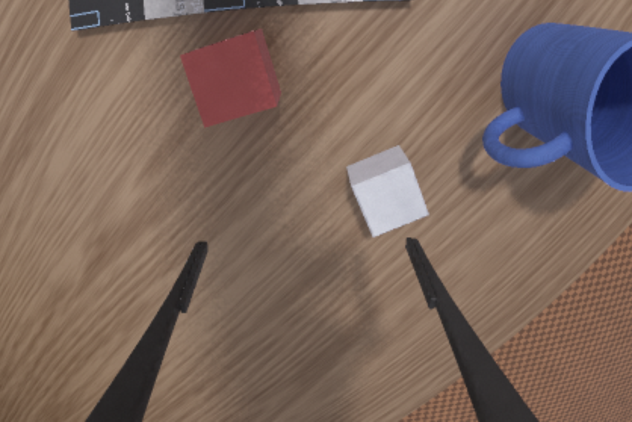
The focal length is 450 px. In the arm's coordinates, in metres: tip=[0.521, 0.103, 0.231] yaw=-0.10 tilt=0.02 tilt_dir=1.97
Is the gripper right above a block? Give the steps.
Block: pixel (232, 77)
Where the gripper would land: (307, 134)
Offset right in the image ≈ -0.039 m
Offset up in the image ≈ 0.044 m
Image right, in the arm's axes = (cos(yaw), sin(yaw)) = (cos(-0.10), sin(-0.10)) = (0.995, -0.100)
Image up, in the arm's axes = (-sin(yaw), cos(yaw)) = (0.100, 0.995)
Move = offset right × image right + offset up × image up = -0.039 × (0.995, -0.100) + 0.044 × (0.100, 0.995) = (-0.034, 0.048) m
Target = tip + move = (0.521, 0.103) + (-0.034, 0.048) = (0.487, 0.151) m
Distance to move = √((-0.034)² + 0.048²) = 0.059 m
Lined up (within 0.02 m)? 0.059 ≥ 0.02, so no
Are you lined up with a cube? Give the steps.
Cube: pixel (387, 191)
Where the gripper would land: (307, 134)
Offset right in the image ≈ 0.048 m
Offset up in the image ≈ -0.025 m
Image right, in the arm's axes = (cos(yaw), sin(yaw)) = (cos(-0.10), sin(-0.10)) = (0.995, -0.100)
Image up, in the arm's axes = (-sin(yaw), cos(yaw)) = (0.100, 0.995)
Move = offset right × image right + offset up × image up = 0.048 × (0.995, -0.100) + (-0.025) × (0.100, 0.995) = (0.045, -0.030) m
Target = tip + move = (0.521, 0.103) + (0.045, -0.030) = (0.566, 0.073) m
Distance to move = √(0.045² + (-0.030)²) = 0.054 m
Lined up (within 0.02 m)? 0.054 ≥ 0.02, so no
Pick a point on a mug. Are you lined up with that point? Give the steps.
Mug: pixel (625, 108)
Where the gripper would land: (307, 134)
Offset right in the image ≈ 0.206 m
Offset up in the image ≈ 0.028 m
Image right, in the arm's axes = (cos(yaw), sin(yaw)) = (cos(-0.10), sin(-0.10)) = (0.995, -0.100)
Image up, in the arm's axes = (-sin(yaw), cos(yaw)) = (0.100, 0.995)
Move = offset right × image right + offset up × image up = 0.206 × (0.995, -0.100) + 0.028 × (0.100, 0.995) = (0.208, 0.007) m
Target = tip + move = (0.521, 0.103) + (0.208, 0.007) = (0.729, 0.110) m
Distance to move = √(0.208² + 0.007²) = 0.208 m
Lined up (within 0.02 m)? 0.208 ≥ 0.02, so no
